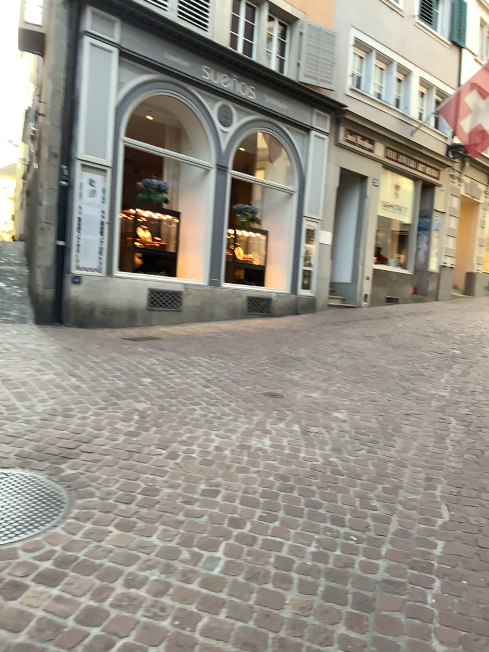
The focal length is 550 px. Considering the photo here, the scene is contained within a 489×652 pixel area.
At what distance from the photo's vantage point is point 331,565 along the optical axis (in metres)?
2.23

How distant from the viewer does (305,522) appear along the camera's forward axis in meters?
2.56

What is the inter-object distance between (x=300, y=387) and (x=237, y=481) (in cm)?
205

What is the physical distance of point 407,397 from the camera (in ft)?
15.9

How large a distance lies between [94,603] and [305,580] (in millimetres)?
791

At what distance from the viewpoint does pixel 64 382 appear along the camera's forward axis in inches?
167

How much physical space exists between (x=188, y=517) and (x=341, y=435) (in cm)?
156

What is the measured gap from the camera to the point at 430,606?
6.66ft

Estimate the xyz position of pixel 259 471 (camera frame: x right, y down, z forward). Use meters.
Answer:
(0.09, 0.85, 3.04)

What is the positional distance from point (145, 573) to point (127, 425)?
1.52 metres

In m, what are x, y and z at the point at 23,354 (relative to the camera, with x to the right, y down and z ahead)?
(-1.99, 0.32, 4.93)

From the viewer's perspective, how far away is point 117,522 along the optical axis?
2377 millimetres

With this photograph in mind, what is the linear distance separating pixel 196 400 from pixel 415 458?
1646mm

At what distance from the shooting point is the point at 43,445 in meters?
3.06

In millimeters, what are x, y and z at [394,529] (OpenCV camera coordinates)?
(708, 987, 2557)

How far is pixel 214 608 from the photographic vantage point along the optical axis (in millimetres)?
1896

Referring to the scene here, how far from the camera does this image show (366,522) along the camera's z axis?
8.57 feet
